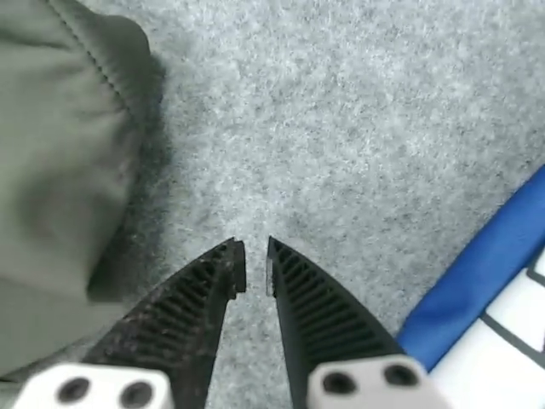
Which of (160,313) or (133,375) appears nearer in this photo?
(133,375)

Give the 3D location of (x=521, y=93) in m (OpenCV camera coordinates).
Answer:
(0.095, -0.039, 0.145)

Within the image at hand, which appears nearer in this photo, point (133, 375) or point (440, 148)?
point (133, 375)

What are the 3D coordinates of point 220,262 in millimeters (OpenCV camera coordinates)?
(-14, 20, 119)

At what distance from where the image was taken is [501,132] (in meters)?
0.147

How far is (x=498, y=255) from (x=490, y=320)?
26 mm

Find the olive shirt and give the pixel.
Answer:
(60,153)

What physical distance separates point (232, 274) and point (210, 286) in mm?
15

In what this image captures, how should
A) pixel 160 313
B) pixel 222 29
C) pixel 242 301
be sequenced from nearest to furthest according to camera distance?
pixel 160 313 → pixel 222 29 → pixel 242 301

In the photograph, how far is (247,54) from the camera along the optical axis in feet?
0.451

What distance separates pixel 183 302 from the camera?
3.97 inches

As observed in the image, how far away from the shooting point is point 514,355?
11.8 cm

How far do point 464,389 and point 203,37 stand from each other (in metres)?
0.146

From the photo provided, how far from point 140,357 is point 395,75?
12.3cm

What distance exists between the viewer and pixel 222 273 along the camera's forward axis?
115mm

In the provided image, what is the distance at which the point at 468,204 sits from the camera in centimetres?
15.2

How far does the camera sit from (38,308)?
0.503 feet

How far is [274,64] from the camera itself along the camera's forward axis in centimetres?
13.9
